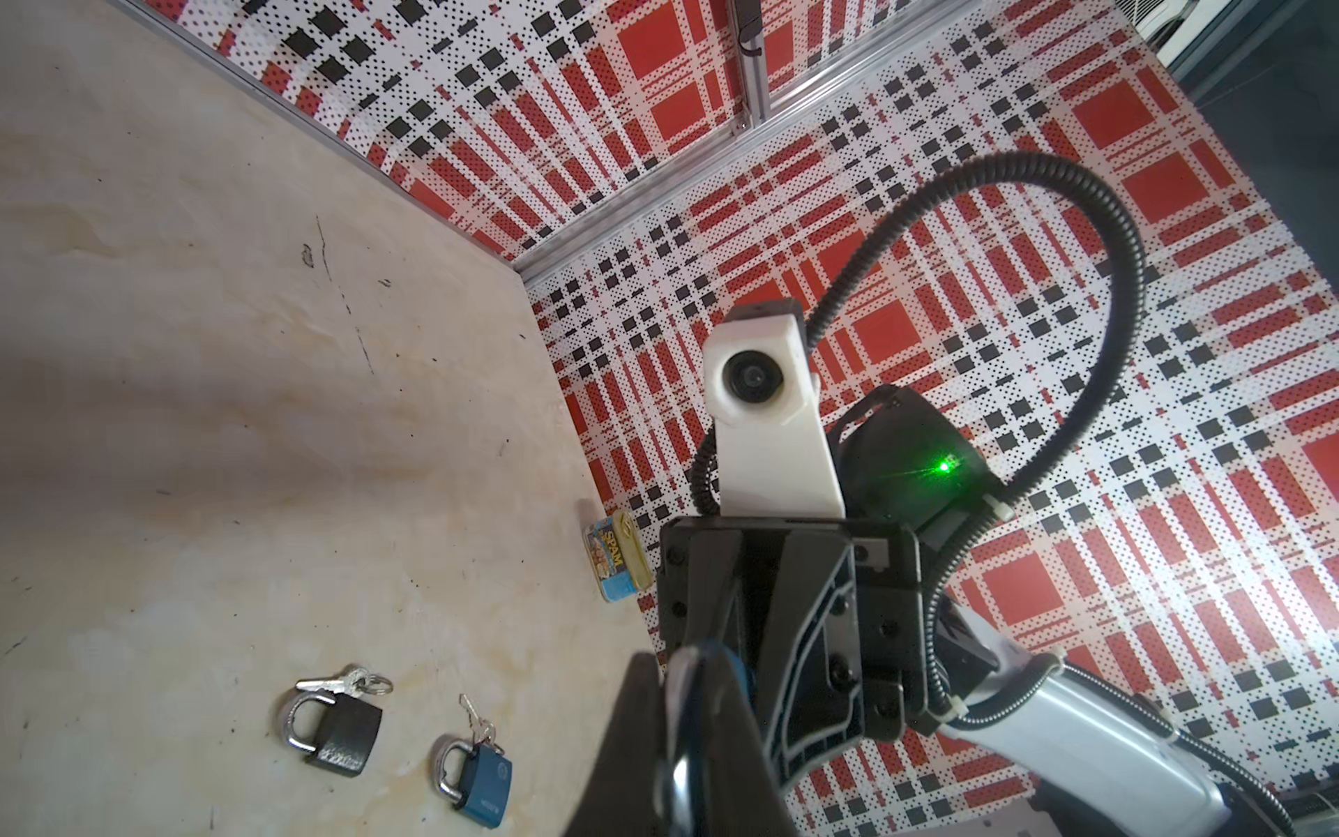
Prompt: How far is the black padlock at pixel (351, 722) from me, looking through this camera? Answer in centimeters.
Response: 26.2 cm.

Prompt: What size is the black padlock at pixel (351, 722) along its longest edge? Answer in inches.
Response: I'd guess 1.9 in.

